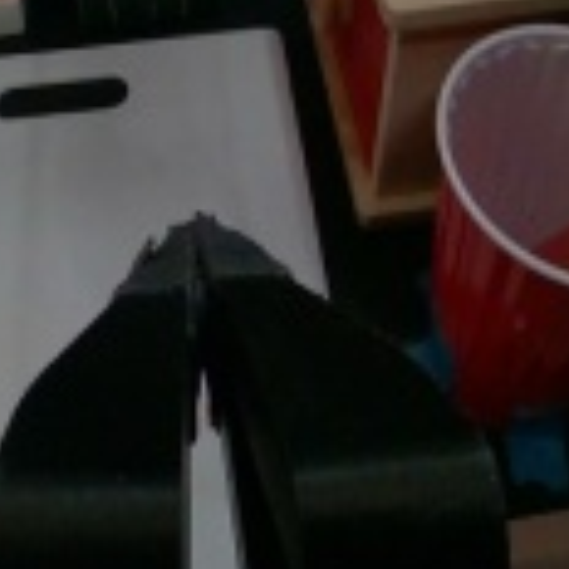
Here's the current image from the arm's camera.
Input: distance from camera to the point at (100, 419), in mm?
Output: 83
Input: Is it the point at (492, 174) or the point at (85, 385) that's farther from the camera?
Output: point at (492, 174)
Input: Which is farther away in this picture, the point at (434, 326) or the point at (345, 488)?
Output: point at (434, 326)
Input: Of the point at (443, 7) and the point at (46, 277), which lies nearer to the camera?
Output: point at (443, 7)
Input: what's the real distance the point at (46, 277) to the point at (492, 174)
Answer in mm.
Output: 223
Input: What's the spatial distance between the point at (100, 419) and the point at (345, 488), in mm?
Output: 26
